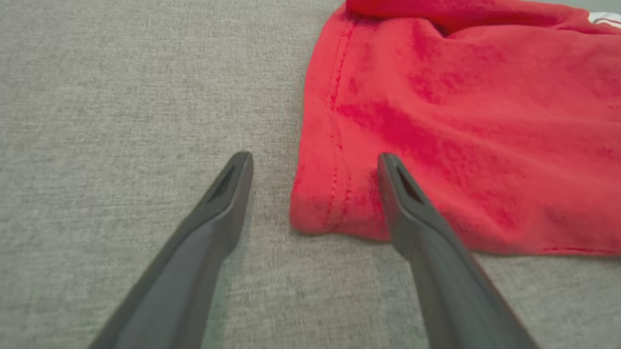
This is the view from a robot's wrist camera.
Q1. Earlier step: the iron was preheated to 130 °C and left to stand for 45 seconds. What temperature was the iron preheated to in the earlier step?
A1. 130 °C

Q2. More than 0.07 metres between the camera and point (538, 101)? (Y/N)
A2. Y

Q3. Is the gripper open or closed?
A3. The gripper is open.

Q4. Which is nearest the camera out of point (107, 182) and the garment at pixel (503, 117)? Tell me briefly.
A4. I'd say point (107, 182).

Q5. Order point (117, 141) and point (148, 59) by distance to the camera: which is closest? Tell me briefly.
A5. Point (117, 141) is the nearer one.

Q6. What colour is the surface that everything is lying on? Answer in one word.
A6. Grey

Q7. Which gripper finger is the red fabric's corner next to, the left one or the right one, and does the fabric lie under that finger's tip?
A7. The right one, and yes, under its tip

